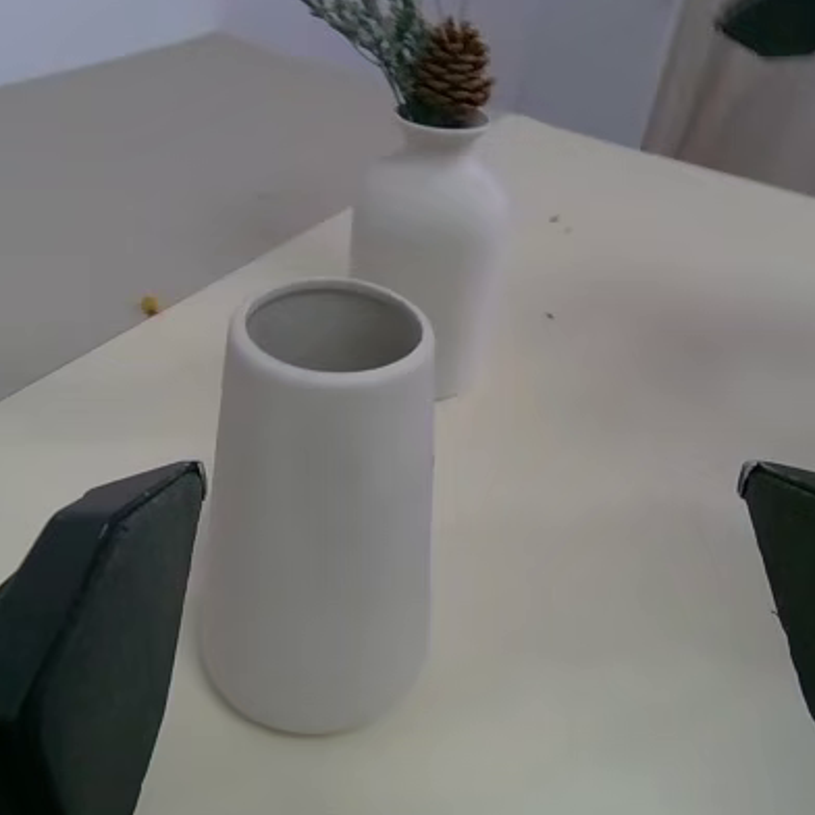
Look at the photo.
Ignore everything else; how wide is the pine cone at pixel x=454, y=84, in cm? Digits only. 3.4
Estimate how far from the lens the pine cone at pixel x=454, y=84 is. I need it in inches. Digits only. 14.0
